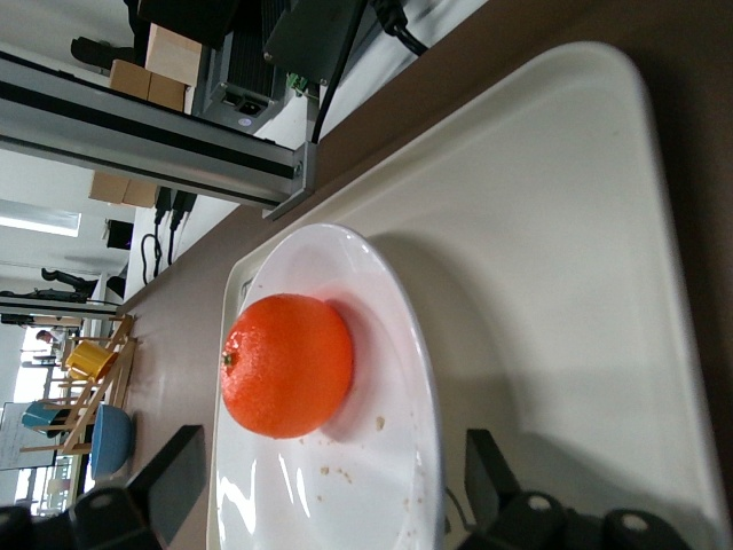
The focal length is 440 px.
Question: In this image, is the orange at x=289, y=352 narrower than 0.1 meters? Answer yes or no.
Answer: yes

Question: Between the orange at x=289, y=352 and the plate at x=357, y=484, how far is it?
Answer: Looks like 7 centimeters.

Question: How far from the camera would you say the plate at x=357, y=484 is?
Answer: It's about 21 centimeters away.

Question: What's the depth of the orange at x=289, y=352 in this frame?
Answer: Close to 21 centimeters.

